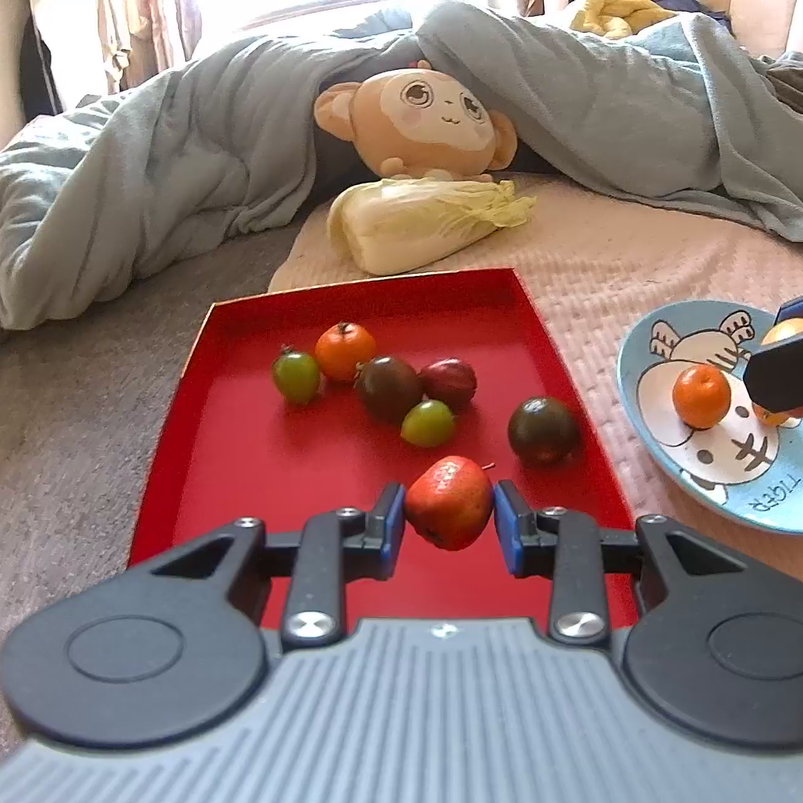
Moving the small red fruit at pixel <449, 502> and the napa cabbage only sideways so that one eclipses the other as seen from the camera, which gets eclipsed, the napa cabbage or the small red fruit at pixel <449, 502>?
the napa cabbage
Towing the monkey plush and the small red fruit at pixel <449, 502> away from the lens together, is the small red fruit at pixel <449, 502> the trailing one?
yes
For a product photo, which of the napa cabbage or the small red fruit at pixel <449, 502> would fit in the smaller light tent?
the small red fruit
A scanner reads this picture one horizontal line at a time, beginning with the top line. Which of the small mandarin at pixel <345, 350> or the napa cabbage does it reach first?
the napa cabbage
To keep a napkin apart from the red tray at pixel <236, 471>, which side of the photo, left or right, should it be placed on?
right
